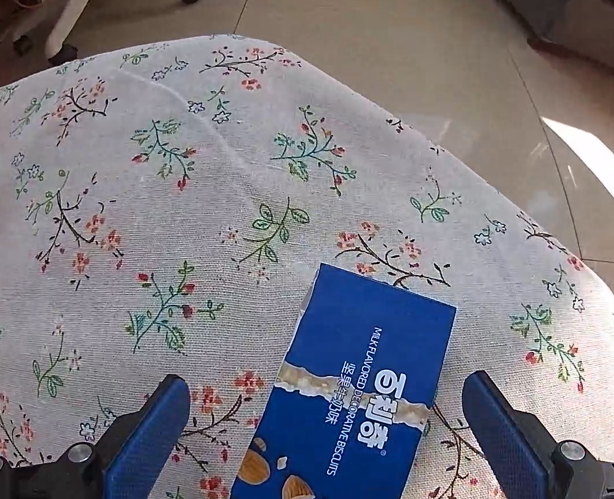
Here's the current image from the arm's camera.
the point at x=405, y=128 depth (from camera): 8.1 in.
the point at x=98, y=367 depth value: 5.0 in.
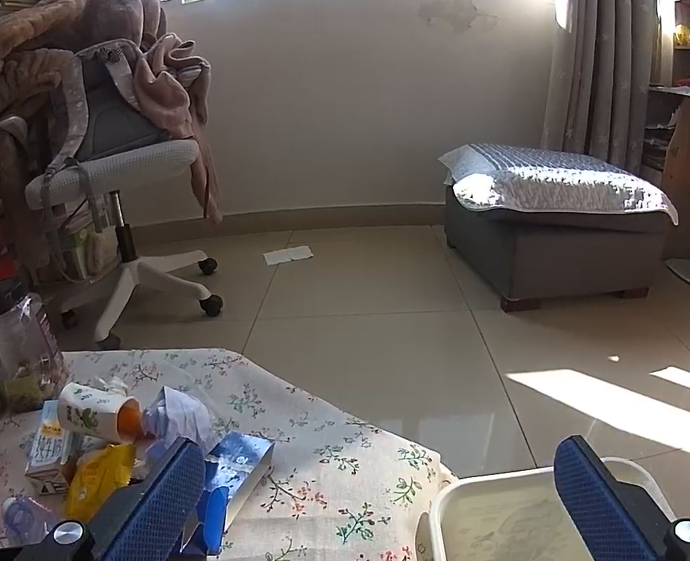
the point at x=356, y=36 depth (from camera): 60.6 in.
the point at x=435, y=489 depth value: 14.6 in.
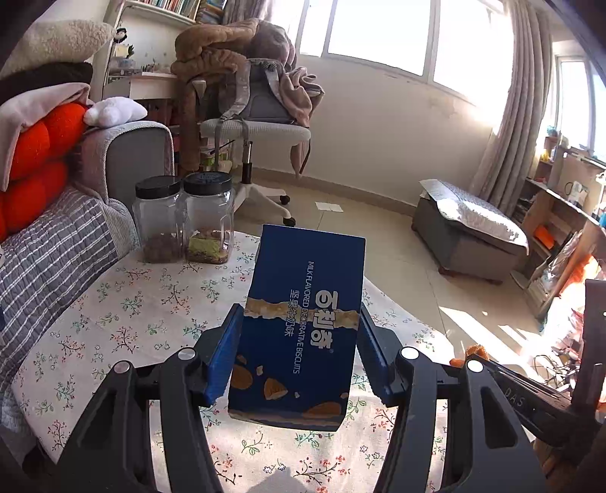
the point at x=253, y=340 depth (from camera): 3.9 in.
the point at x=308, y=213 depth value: 53.9 in.
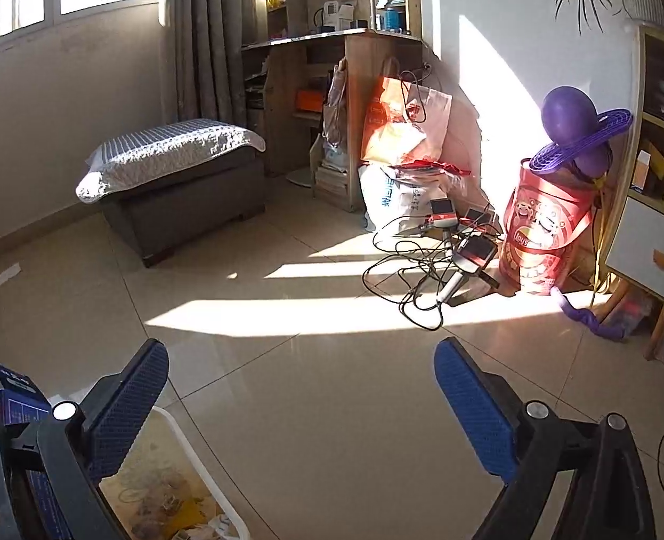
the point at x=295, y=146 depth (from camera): 66.1 in.
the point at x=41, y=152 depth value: 41.7 in.
